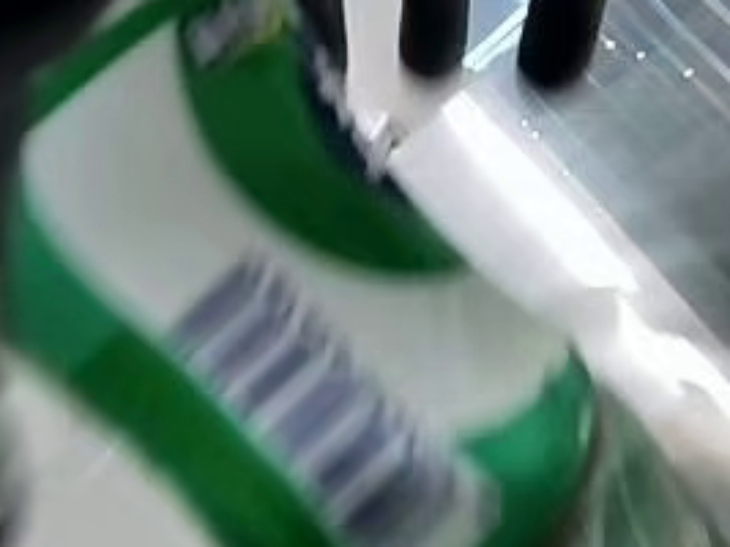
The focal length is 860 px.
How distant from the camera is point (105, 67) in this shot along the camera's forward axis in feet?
0.354

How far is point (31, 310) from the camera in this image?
0.108m

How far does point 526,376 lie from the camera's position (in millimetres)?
123

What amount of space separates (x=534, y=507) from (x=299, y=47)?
7.1cm

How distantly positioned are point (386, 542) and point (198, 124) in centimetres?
5.9

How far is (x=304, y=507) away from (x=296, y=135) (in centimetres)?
4.8

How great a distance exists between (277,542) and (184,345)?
0.088 feet

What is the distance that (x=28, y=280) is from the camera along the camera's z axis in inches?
4.27

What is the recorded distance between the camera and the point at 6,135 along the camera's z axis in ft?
0.197

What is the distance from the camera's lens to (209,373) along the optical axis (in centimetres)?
11.1

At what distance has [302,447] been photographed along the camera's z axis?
0.112 metres

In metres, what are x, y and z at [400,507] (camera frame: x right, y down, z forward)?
(0.005, 0.029, 0.114)

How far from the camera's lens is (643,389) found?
20.3 cm

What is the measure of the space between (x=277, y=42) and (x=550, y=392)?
0.206 feet

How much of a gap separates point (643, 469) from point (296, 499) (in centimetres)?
8.0

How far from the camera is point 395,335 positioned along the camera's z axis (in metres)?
0.117

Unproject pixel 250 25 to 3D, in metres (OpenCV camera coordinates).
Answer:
(-0.016, -0.034, 0.115)

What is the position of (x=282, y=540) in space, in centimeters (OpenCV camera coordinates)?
(-1.0, 3.3, 11.2)
